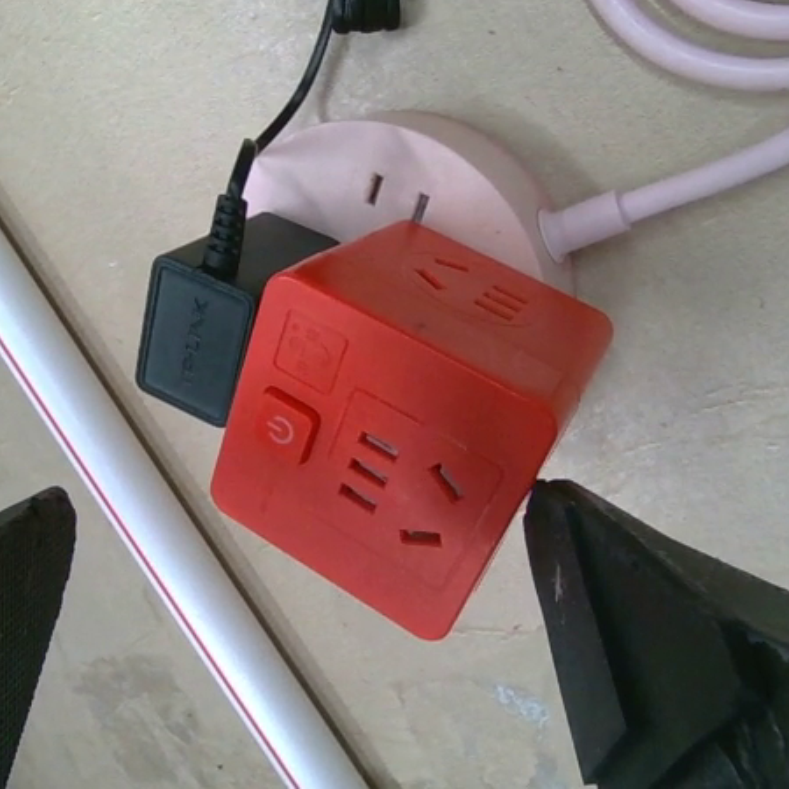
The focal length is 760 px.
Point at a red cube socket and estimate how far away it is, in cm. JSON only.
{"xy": [425, 358], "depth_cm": 12.8}
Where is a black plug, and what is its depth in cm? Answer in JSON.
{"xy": [202, 298], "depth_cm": 15.7}
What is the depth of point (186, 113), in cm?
23.7
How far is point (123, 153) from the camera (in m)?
0.254
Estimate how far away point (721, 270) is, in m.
0.183
